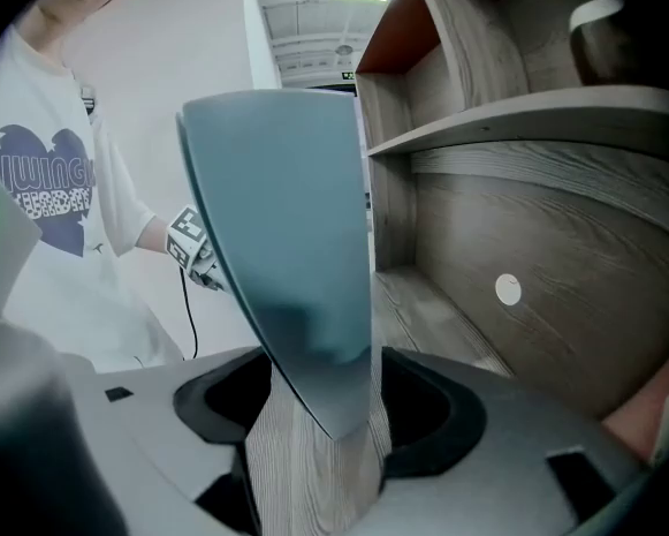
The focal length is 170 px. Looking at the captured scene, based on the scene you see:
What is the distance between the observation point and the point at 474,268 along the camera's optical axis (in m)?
0.286

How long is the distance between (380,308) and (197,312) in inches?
30.83

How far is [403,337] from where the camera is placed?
12.62 inches

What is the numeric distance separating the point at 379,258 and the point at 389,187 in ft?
0.681

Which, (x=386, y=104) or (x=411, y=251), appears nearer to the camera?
(x=386, y=104)

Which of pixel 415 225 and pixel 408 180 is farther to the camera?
pixel 415 225

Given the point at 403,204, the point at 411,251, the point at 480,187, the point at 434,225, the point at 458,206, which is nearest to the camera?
the point at 480,187

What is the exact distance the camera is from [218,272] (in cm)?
24.9

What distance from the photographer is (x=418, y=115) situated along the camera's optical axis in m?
0.309

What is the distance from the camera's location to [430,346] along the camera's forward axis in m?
0.291

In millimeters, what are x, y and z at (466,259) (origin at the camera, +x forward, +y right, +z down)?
(304, 267, -14)

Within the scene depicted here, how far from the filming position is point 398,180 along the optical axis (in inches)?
16.27

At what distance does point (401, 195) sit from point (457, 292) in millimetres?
282

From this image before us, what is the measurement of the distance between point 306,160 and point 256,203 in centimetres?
2.0

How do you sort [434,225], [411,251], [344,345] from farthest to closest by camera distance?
[411,251]
[434,225]
[344,345]

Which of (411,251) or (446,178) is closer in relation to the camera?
(446,178)

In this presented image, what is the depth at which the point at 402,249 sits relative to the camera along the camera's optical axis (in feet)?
1.671

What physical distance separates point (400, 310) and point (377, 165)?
14.05 inches

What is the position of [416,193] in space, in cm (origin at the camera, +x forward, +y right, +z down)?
(42.7, 22.4, -20.2)

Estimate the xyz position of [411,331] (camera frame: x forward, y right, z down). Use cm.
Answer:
(32.8, 15.7, 12.9)

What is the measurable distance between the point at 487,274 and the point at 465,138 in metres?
0.226

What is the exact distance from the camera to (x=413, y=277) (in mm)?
484

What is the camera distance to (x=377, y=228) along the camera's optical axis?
47.2 centimetres
